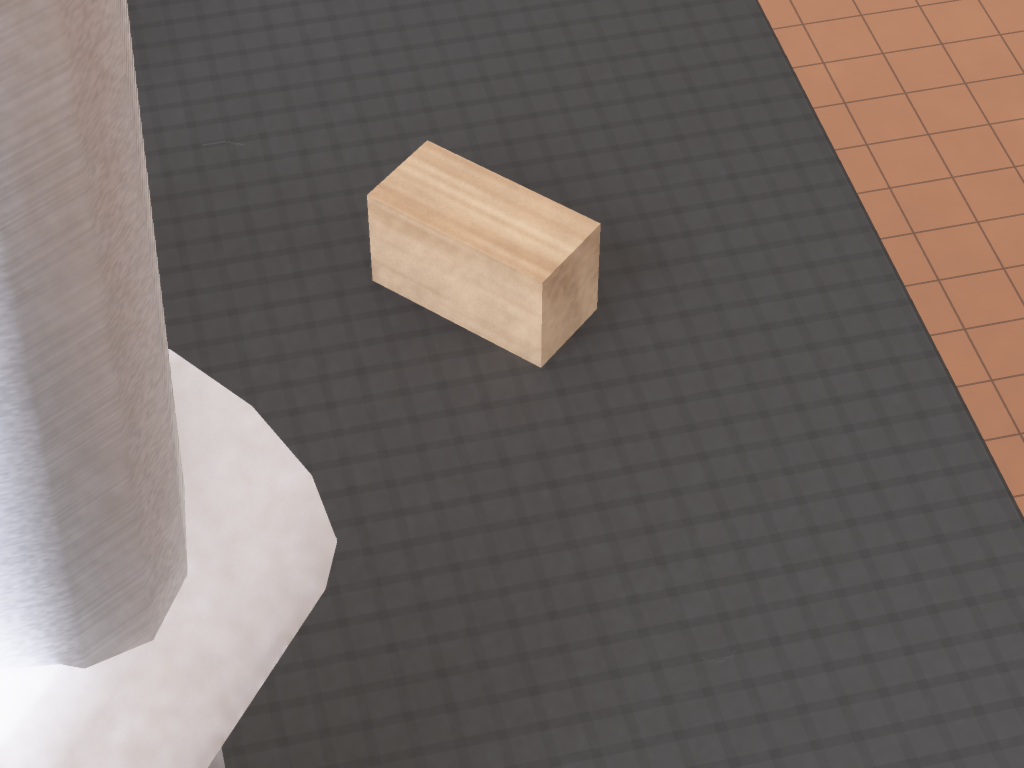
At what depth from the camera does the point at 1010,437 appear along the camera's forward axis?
5.536ft

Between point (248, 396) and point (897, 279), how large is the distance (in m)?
0.195

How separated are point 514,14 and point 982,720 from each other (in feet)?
0.996

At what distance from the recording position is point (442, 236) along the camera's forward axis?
0.607 metres

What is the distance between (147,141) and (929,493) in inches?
10.63

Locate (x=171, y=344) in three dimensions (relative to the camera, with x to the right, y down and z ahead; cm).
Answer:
(-9.8, -1.1, 62.5)

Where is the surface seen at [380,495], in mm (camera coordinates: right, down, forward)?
(-36, 30, 587)

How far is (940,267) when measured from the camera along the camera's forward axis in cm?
181.4

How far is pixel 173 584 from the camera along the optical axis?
1.135 ft

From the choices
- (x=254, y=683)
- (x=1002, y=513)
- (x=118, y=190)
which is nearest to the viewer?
(x=118, y=190)

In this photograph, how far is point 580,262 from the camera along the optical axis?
23.98 inches

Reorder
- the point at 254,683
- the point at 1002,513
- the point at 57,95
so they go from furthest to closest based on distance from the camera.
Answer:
the point at 1002,513 → the point at 254,683 → the point at 57,95

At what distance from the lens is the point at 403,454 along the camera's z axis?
597 mm

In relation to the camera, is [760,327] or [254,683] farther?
[760,327]

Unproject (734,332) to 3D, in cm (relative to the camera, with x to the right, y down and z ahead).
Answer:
(6.5, -1.5, 62.8)

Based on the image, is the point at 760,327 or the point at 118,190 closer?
the point at 118,190

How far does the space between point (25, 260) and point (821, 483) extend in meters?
0.355

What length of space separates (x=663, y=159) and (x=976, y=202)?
124.3 cm

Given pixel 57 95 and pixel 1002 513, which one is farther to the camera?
pixel 1002 513

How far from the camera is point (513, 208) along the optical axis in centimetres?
61.3

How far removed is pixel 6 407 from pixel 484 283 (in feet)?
1.084

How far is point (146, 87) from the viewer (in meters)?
0.701

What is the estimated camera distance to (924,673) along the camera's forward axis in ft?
1.798
